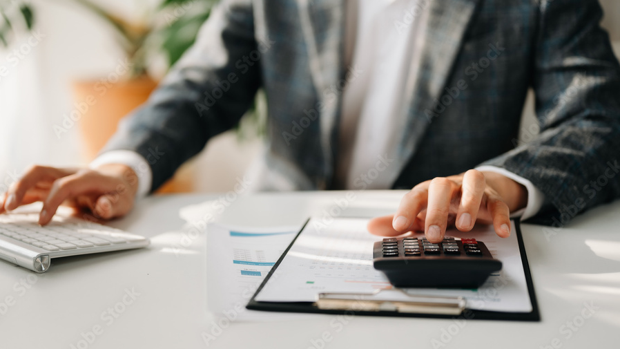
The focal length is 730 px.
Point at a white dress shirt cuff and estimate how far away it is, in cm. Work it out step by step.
Location: (530, 189)
Edges: (482, 165), (539, 209)
Size in the image = √((539 - 482)² + (209 - 165)²) = 72 px
Physical size ≈ 7.7 cm
Distance = focal length × physical size / size in the image = 730 × 7.7 / 72 = 78.1 cm
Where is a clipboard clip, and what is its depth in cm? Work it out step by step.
Location: (393, 303)
Edges: (317, 300), (465, 305)
Size in the image = √((465 - 317)² + (305 - 300)²) = 148 px
Physical size ≈ 11.4 cm
Distance = focal length × physical size / size in the image = 730 × 11.4 / 148 = 56.2 cm
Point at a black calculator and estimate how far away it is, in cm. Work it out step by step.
Location: (433, 262)
Edges: (373, 259), (501, 266)
Size in the image = √((501 - 373)² + (266 - 259)²) = 128 px
Physical size ≈ 10.2 cm
Distance = focal length × physical size / size in the image = 730 × 10.2 / 128 = 58.2 cm
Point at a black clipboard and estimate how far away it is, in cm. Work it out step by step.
Location: (422, 303)
Edges: (248, 303), (536, 299)
Size in the image = √((536 - 248)² + (303 - 299)²) = 288 px
Physical size ≈ 22.0 cm
Distance = focal length × physical size / size in the image = 730 × 22.0 / 288 = 55.8 cm
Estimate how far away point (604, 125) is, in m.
0.891
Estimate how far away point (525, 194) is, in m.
0.802
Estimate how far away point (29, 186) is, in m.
0.843
